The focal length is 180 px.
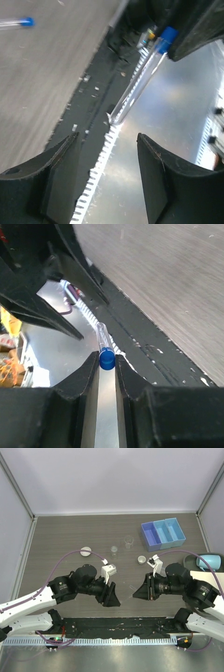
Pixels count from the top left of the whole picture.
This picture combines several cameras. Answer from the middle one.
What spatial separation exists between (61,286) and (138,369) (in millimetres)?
384

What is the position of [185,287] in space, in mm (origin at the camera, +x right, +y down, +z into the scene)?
(129, -86, 323)

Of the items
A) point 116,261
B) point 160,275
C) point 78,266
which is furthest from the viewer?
point 116,261

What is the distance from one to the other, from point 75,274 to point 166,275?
209 mm

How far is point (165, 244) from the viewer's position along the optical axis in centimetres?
34.5

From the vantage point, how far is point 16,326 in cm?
84.9

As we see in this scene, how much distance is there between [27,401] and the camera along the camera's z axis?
1.28 inches

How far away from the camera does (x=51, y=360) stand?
0.663m

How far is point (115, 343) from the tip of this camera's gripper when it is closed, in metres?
0.294

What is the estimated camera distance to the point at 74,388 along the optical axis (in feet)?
0.252

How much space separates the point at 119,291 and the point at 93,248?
16.1cm

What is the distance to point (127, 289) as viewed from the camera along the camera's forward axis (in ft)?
1.356

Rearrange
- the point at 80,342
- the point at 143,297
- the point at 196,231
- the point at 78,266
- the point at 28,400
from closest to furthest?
the point at 28,400, the point at 78,266, the point at 196,231, the point at 143,297, the point at 80,342

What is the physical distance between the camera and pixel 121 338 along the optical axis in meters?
0.427

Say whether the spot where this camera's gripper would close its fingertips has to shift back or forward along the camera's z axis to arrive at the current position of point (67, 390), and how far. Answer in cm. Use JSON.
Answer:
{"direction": "back", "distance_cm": 7.5}

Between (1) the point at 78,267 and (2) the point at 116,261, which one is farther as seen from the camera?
(2) the point at 116,261

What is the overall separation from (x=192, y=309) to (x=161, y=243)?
0.145 meters

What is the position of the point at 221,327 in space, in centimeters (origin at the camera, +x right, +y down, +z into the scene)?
(17.2, -1.4, 28.5)

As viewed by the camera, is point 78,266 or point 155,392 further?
point 78,266

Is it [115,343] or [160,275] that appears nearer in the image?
[160,275]

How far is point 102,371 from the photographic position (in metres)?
0.477

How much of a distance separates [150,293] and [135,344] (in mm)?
114

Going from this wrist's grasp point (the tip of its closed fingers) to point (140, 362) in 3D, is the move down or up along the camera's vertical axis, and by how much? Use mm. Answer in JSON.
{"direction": "down", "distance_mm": 38}

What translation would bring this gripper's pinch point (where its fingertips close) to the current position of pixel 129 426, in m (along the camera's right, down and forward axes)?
(0.010, 0.012, -0.090)

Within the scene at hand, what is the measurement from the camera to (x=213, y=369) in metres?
0.295

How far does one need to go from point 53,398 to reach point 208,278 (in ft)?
1.068

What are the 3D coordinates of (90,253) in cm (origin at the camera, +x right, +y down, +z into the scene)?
(-6.0, -22.7, 50.1)
